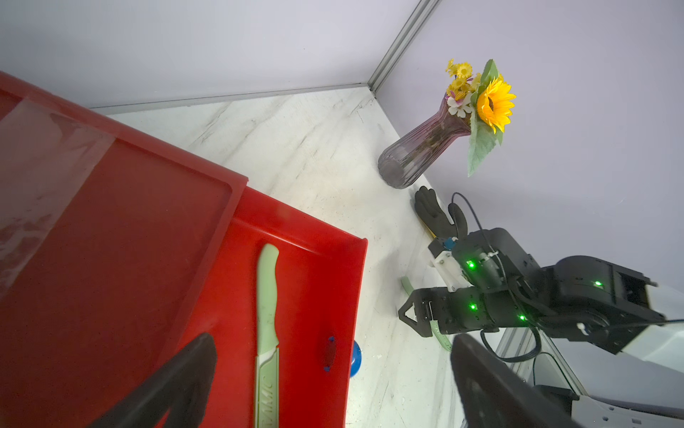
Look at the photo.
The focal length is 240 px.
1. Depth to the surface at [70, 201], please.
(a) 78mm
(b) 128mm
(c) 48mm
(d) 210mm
(b)
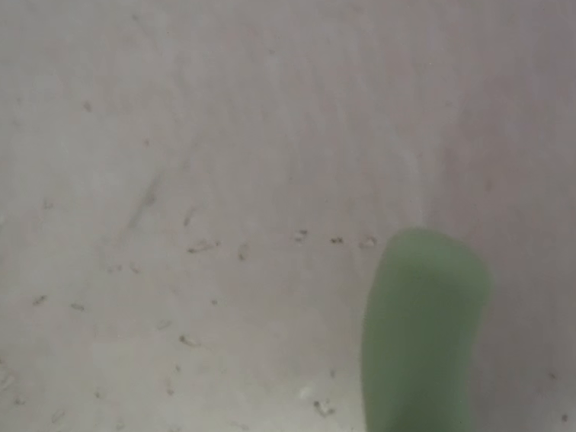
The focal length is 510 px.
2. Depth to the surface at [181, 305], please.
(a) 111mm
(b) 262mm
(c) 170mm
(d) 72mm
(a)
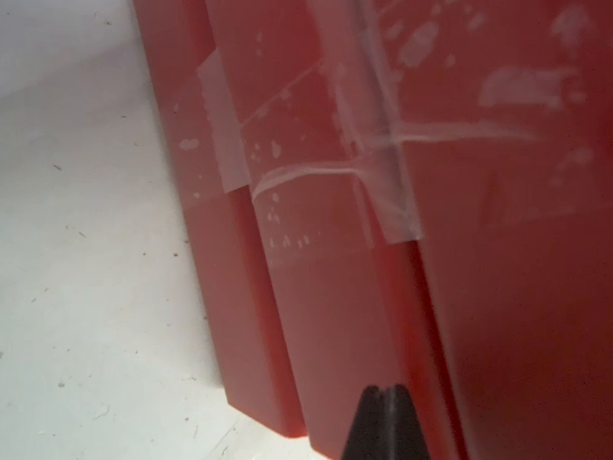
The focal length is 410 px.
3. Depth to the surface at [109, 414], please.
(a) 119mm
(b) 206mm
(b)
